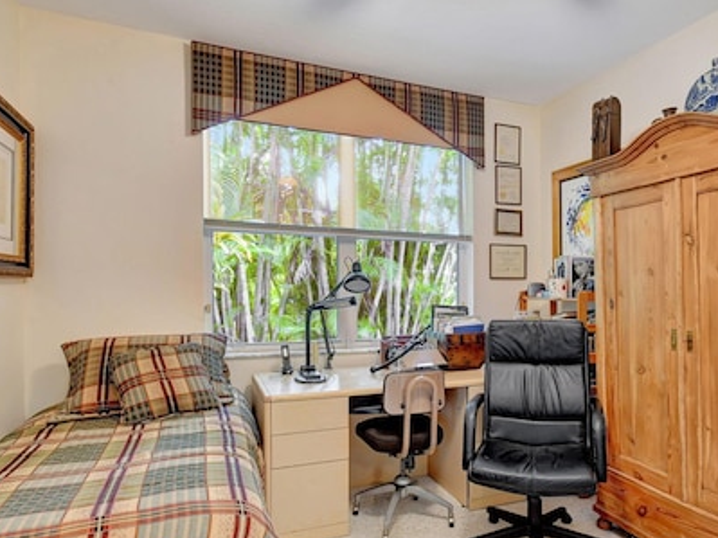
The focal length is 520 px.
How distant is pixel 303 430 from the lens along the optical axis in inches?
100

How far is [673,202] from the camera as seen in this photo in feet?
6.69

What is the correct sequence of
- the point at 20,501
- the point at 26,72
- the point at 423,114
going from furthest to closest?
the point at 423,114 > the point at 26,72 > the point at 20,501

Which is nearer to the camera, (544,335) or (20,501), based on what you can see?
(20,501)

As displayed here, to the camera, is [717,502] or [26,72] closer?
[717,502]

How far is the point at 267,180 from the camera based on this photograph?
10.8 ft

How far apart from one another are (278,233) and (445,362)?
127 centimetres

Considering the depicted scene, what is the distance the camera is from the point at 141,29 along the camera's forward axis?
294 cm

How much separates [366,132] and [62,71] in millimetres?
1566

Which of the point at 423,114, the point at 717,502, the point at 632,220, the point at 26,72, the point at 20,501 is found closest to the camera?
the point at 20,501

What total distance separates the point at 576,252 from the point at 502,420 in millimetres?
1344

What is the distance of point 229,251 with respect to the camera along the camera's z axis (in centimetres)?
323

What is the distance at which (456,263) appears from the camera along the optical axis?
366 cm

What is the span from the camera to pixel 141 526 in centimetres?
137

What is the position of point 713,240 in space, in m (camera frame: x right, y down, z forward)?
(1.39, -0.11, 1.87)

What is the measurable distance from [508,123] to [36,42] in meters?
2.72

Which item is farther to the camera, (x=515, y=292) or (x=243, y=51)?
(x=515, y=292)

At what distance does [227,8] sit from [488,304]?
2334mm

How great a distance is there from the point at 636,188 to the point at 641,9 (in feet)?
2.88

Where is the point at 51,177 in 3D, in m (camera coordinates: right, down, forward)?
(-1.49, -0.45, 2.87)

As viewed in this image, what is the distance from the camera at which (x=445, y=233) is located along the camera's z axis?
3604 mm

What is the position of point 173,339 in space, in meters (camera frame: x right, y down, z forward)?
(-0.91, 0.36, 2.83)

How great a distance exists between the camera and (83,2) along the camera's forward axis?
2.70 m
